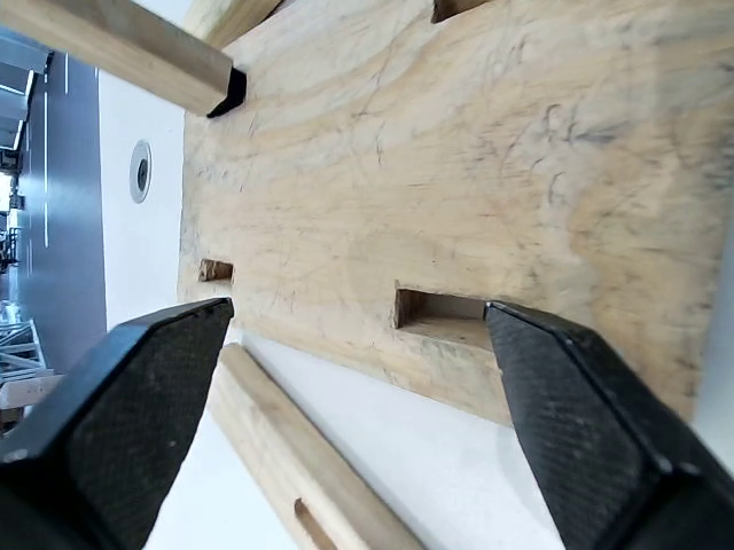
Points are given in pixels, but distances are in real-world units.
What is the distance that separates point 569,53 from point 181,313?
0.105m

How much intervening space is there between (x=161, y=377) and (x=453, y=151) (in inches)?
3.56

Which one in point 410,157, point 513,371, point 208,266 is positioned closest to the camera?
point 513,371

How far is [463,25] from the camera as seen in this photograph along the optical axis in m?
0.095

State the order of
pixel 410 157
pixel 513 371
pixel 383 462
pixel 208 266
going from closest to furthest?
pixel 513 371 → pixel 410 157 → pixel 383 462 → pixel 208 266

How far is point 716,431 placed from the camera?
81mm

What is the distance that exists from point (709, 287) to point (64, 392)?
114 millimetres

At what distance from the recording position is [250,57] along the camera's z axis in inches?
6.35

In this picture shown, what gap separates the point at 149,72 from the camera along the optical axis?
6.38 inches

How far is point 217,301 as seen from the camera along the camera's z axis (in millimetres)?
93

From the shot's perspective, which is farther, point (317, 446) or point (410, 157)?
point (317, 446)

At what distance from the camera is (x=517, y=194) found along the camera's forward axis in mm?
88

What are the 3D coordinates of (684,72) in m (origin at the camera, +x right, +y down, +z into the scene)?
(0.066, -0.046, 0.071)

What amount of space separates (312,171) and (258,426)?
0.121m

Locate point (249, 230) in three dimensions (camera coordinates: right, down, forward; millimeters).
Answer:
(-54, -29, 161)

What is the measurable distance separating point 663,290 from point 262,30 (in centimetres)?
17.8

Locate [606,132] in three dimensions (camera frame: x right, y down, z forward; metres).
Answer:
(0.051, -0.034, 0.074)

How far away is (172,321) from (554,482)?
0.264 feet

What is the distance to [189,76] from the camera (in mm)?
166

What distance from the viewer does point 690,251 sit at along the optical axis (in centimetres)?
6.8

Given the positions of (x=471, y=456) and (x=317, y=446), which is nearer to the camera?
(x=471, y=456)

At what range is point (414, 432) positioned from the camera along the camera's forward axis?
0.132 m

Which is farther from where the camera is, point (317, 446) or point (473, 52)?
point (317, 446)
